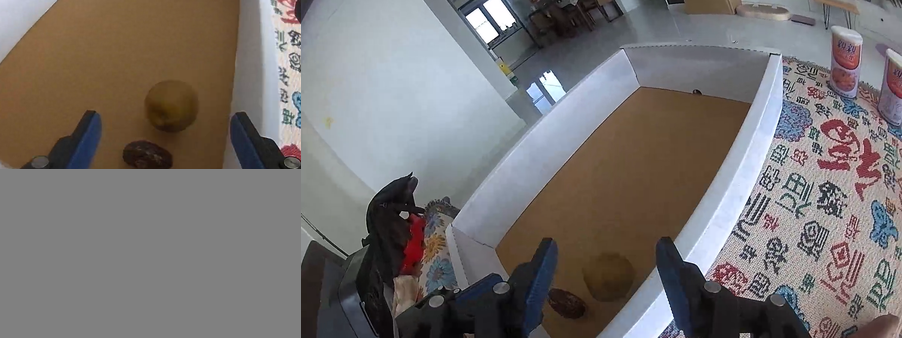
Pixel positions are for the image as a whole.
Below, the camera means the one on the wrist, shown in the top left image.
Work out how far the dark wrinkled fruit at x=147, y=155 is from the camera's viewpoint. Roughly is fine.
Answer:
18 centimeters.
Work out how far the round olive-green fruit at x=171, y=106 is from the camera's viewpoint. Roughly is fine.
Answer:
19 centimeters.
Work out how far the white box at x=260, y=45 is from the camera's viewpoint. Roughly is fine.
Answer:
20 centimeters.
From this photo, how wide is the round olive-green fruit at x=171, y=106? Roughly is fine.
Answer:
5 centimeters.
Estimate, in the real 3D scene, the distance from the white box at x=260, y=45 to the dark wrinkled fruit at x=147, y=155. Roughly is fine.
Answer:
13 centimeters.
